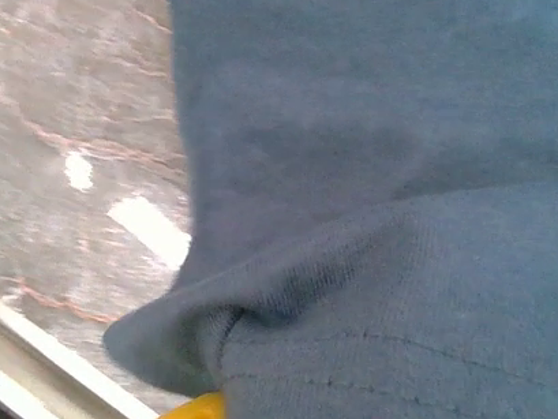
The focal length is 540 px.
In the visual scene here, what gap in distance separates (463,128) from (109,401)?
0.126m

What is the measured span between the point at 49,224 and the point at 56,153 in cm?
2.0

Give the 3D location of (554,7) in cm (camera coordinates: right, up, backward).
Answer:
(6.4, 4.7, -13.0)

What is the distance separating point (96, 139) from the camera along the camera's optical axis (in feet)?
0.454

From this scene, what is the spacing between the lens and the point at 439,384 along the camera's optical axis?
0.069m

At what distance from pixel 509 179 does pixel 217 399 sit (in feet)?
0.294

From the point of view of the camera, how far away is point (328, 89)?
13.4 cm

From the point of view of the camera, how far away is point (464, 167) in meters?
0.133

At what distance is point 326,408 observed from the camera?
0.067 meters

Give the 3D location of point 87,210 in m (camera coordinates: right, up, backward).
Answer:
(-0.052, 0.000, -0.143)

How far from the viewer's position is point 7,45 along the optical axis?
13.3 centimetres

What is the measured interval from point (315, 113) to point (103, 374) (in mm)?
97

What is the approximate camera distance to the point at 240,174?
138mm

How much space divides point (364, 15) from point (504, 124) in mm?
43

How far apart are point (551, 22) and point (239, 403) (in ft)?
0.376

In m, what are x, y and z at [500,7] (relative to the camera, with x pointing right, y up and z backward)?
(0.051, 0.047, -0.130)

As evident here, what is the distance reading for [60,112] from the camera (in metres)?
0.137

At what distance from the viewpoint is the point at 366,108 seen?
13.4cm
